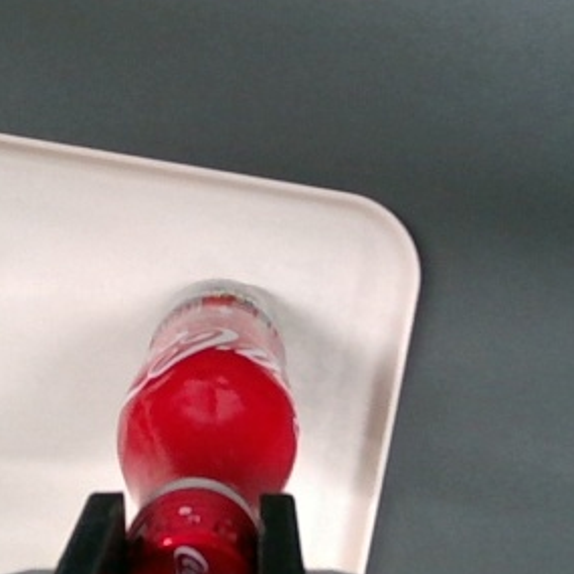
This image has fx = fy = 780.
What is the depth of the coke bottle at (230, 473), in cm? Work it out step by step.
Actual span ≈ 4.2 cm
Edges: (122, 473), (290, 473)
Apparent span = 290 - 122 = 168 px
Depth = focal length × actual span / apparent span = 780 × 4.2 / 168 = 19.5 cm
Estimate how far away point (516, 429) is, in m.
0.335
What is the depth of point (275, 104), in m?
0.337
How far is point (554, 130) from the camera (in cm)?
33.2
